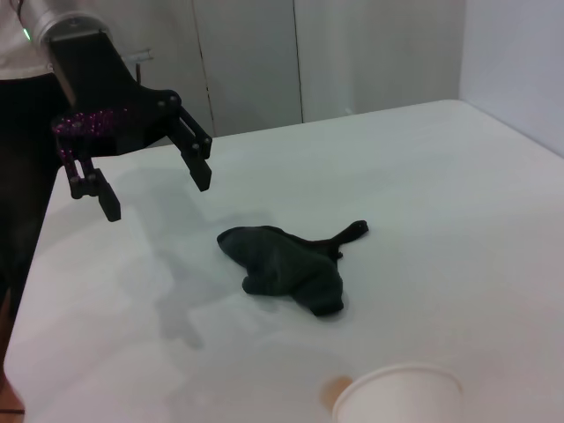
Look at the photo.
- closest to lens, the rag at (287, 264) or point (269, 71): The rag at (287, 264)
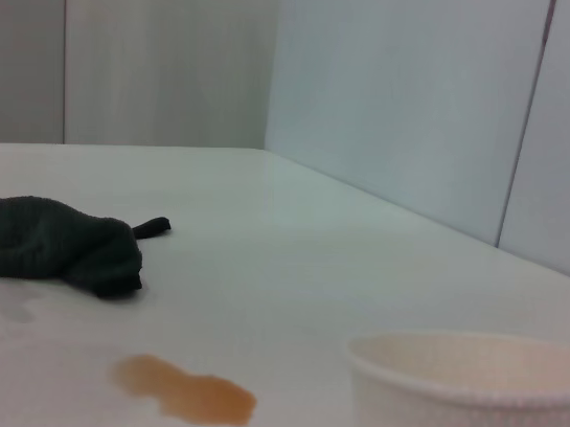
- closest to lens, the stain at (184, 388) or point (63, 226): The stain at (184, 388)
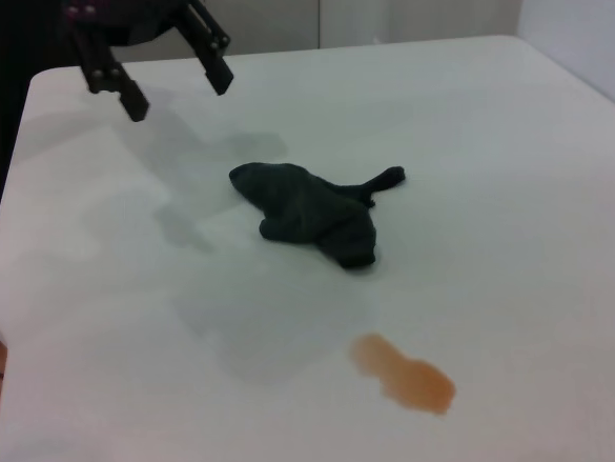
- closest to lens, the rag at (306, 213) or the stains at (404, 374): The stains
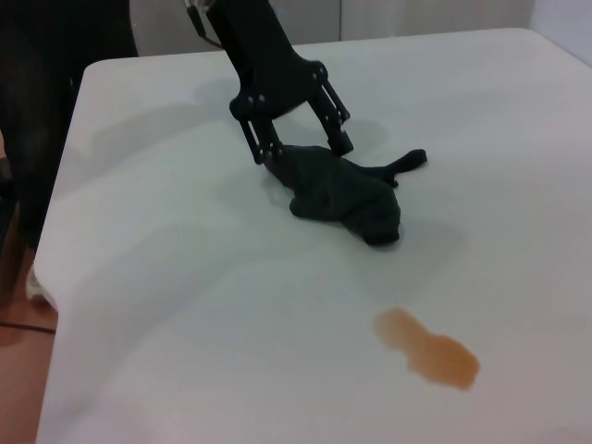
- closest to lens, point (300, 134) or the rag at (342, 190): The rag at (342, 190)
